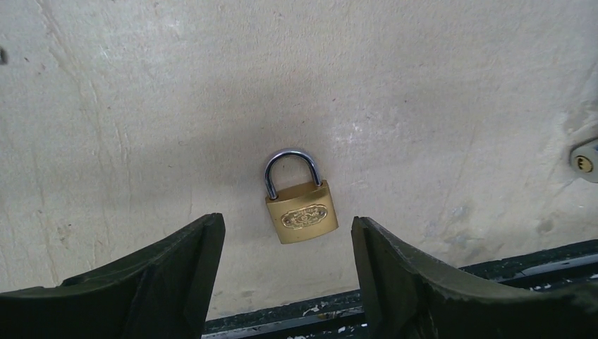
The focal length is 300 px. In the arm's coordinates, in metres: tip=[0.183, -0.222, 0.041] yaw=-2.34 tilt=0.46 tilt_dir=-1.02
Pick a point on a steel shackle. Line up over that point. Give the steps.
Steel shackle: at (297, 152)
Going straight down, the gripper lands at: (283, 198)
Error right in the image ≈ 0.008 m
Error up in the image ≈ 0.026 m
Image right, in the arm's axes = (cos(yaw), sin(yaw)) = (cos(-2.34), sin(-2.34)) = (-0.696, -0.718)
Image up, in the arm's axes = (-sin(yaw), cos(yaw)) = (0.718, -0.696)
Move = error right · image right + error up · image up = 0.008 · (-0.696, -0.718) + 0.026 · (0.718, -0.696) = (0.013, -0.024) m
New position = tip + move = (0.183, -0.222) + (0.013, -0.024) = (0.196, -0.246) m
Distance to move = √(0.013² + (-0.024)²) = 0.027 m
Lined up to begin with (within 0.02 m)? 0.027 ≥ 0.02, so no
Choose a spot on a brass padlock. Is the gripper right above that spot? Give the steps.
Brass padlock: at (300, 205)
Going straight down, the gripper lands at: (283, 198)
Error right in the image ≈ 0.009 m
Error up in the image ≈ -0.004 m
Image right, in the arm's axes = (cos(yaw), sin(yaw)) = (cos(-2.34), sin(-2.34)) = (-0.696, -0.718)
Image up, in the arm's axes = (-sin(yaw), cos(yaw)) = (0.718, -0.696)
Move = error right · image right + error up · image up = 0.009 · (-0.696, -0.718) + (-0.004) · (0.718, -0.696) = (-0.009, -0.004) m
New position = tip + move = (0.183, -0.222) + (-0.009, -0.004) = (0.174, -0.226) m
Distance to move = √((-0.009)² + (-0.004)²) = 0.010 m
Lined up (within 0.02 m)? 0.010 < 0.02, so yes
